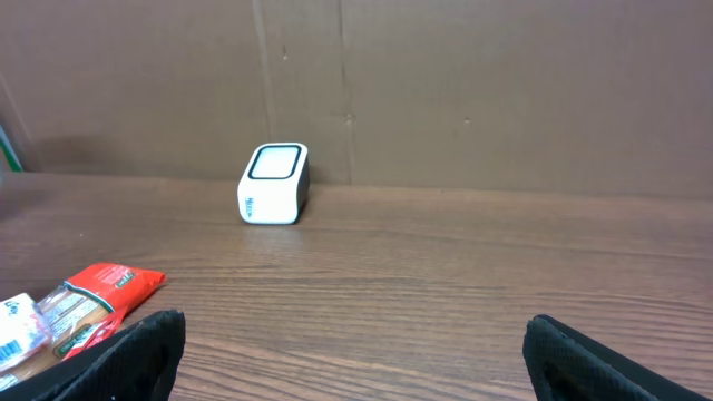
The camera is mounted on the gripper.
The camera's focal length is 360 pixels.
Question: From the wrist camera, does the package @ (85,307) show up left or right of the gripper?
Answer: left

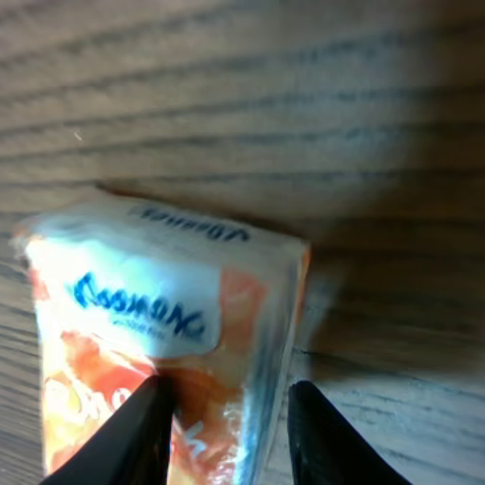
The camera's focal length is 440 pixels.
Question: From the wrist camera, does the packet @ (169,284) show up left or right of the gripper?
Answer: left

